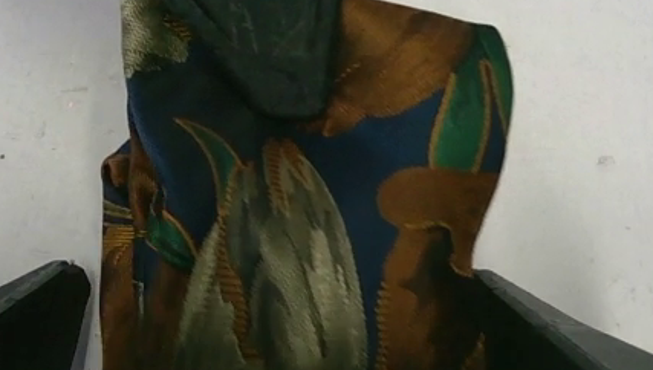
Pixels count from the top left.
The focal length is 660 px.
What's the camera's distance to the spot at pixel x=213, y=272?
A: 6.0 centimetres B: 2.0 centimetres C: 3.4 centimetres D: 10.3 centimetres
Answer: D
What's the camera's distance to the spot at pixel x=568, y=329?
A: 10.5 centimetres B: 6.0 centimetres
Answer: A
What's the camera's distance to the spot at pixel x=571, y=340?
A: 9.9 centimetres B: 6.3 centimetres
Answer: A
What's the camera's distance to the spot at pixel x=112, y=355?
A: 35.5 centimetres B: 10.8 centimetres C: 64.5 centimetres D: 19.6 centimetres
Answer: B
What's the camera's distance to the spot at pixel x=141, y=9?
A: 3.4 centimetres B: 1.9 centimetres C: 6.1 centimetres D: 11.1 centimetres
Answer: D
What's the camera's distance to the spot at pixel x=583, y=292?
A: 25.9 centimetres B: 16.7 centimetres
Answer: B
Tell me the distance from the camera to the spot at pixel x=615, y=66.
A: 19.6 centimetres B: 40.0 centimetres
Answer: A
